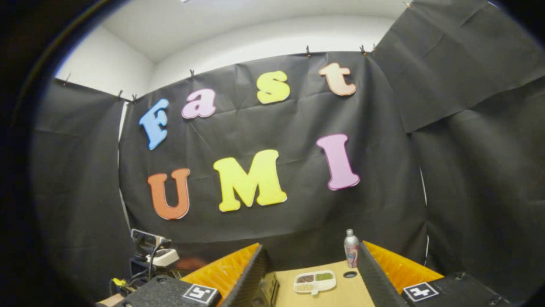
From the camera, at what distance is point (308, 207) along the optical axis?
2.706ft

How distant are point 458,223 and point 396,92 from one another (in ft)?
2.727

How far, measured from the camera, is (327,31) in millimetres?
1318

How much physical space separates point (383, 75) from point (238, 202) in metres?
1.168

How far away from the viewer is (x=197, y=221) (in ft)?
2.846

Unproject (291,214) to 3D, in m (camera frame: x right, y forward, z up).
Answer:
(0.082, 0.836, -0.325)

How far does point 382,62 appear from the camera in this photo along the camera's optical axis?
2.930ft

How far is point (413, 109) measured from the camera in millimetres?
718

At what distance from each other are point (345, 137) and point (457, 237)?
0.787 m

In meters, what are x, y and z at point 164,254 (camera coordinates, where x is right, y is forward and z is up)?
(-0.589, 0.711, -0.544)

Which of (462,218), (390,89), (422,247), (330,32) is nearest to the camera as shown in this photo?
(462,218)

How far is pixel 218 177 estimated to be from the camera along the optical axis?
3.142ft

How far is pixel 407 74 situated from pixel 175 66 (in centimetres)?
187.0

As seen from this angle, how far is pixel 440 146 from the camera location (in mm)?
568

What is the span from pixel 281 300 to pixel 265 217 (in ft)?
1.528

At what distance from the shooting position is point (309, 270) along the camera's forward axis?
0.632 metres

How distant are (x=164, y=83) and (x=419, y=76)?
173.2 cm

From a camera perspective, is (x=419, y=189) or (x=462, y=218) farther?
(x=419, y=189)

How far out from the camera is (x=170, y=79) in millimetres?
1295

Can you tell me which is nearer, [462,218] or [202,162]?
[462,218]

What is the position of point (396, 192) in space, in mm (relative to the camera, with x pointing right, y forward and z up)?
(591, 742, -205)

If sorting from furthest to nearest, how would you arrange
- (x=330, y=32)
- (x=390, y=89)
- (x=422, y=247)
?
(x=330, y=32)
(x=390, y=89)
(x=422, y=247)
